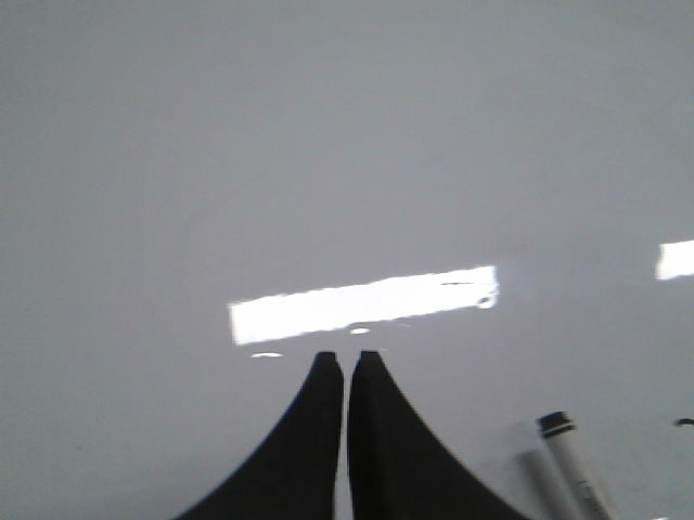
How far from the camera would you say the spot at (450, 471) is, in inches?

About 2.9 in

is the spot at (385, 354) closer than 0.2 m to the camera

Nope

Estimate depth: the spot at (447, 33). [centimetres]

About 42.1 cm

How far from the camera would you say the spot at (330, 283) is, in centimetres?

About 28.7 cm

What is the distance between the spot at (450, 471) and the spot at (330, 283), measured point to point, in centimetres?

About 21.6 cm

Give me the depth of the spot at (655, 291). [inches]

About 12.6 in

